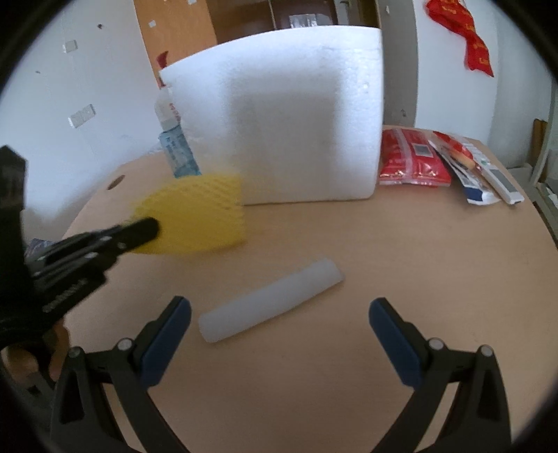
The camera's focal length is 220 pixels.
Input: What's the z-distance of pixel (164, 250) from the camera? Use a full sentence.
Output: In camera coordinates, pixel (164, 250) has a depth of 16.0 cm.
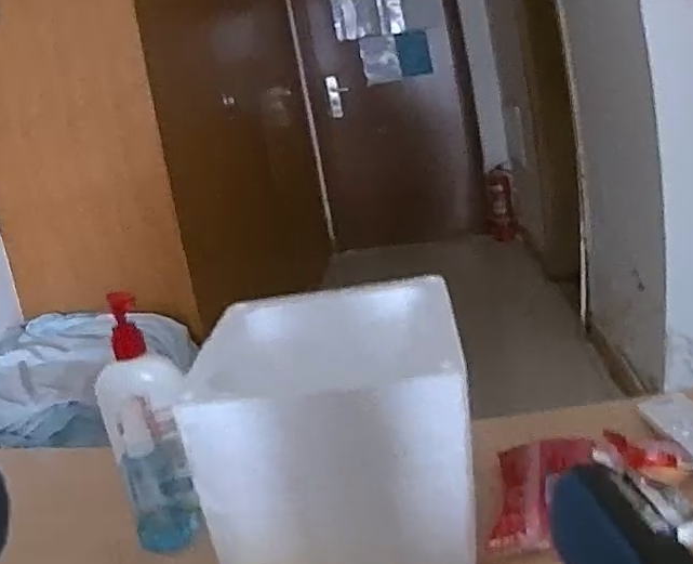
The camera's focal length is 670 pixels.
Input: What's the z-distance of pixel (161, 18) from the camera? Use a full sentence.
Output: In camera coordinates, pixel (161, 18) has a depth of 174.1 cm.
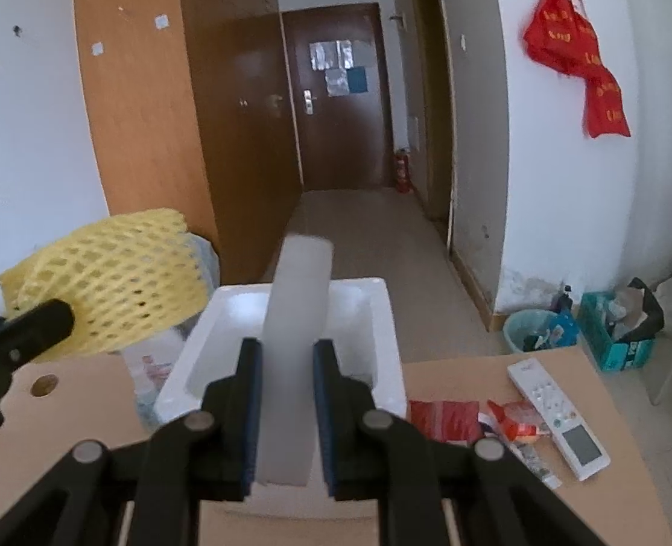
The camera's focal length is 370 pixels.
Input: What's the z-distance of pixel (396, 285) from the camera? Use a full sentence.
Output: In camera coordinates, pixel (396, 285) has a depth of 212.9 cm.
